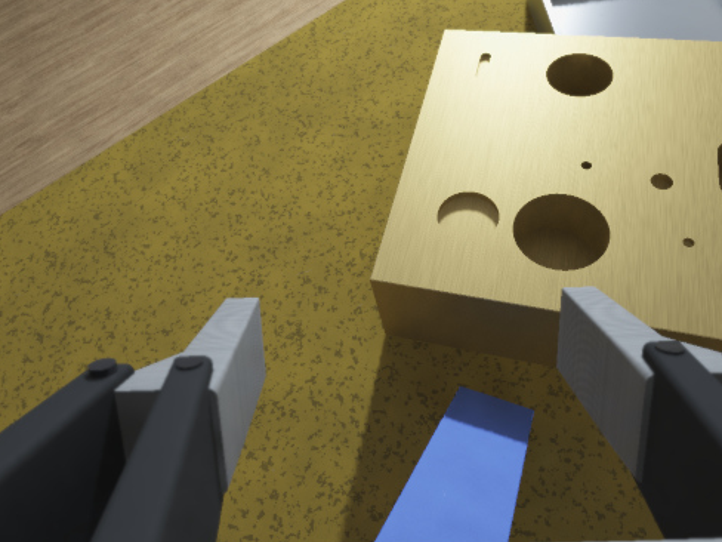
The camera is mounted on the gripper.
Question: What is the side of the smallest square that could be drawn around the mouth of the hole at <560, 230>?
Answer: 0.052m

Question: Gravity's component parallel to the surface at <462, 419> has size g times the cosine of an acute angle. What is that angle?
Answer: 42 deg

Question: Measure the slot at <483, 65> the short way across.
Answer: 0.008m

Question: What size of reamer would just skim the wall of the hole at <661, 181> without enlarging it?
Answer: 0.012m

